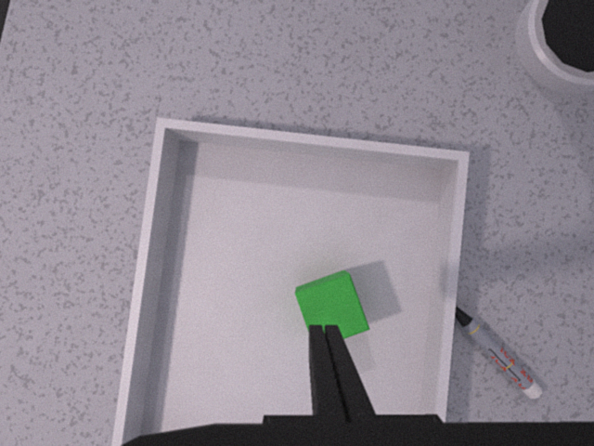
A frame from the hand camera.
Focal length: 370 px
Of the block at <332, 304> and the tray at <271, 242>, the one with the larger depth is the tray.
The depth at the marker at <498, 354> is 10.6 inches.
The camera's distance to pixel <11, 393> comes out to 11.3 inches.
Relative to the camera, pixel <237, 325> sits at a depth of 11.2 inches.
Judging by eye, pixel <122, 201> is 11.6 inches from the camera.
The estimated depth of pixel <199, 233> from the camera is 11.3 inches.
Straight-line distance, the block at <332, 304> to the marker at <498, 354>: 5.3 inches.
The z-distance from the camera to pixel <568, 111> is 11.5 inches.
